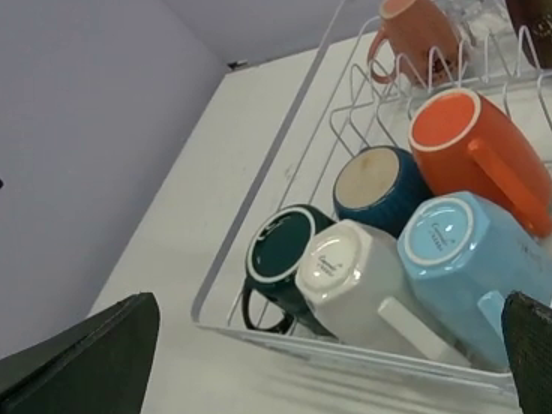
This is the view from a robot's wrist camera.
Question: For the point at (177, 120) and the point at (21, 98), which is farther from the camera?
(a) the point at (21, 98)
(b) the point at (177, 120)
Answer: b

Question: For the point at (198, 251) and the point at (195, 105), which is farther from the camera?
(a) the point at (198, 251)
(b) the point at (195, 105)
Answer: b

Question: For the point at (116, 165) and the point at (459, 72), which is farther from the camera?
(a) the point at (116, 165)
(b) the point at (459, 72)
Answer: a

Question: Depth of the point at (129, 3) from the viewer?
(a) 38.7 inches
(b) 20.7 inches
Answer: a

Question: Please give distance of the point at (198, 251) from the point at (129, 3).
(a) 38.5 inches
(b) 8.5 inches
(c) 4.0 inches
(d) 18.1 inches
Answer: d

